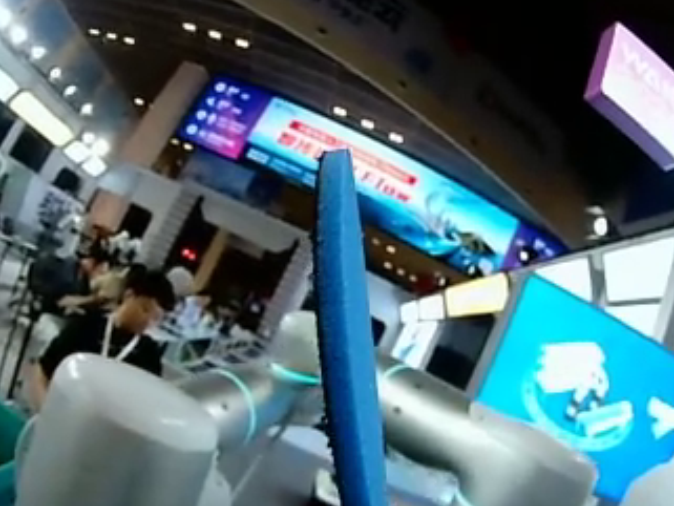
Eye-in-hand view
Tell me if pixel (x=376, y=236) is nearer to the camera than 9 m. Yes or no? -> Yes.
Tell me if pixel (x=112, y=13) is nearer to the camera than 3 m. Yes or no? -> No.
Tell me if pixel (x=242, y=206) is nearer to the camera than 10 m. Yes or no? -> Yes.
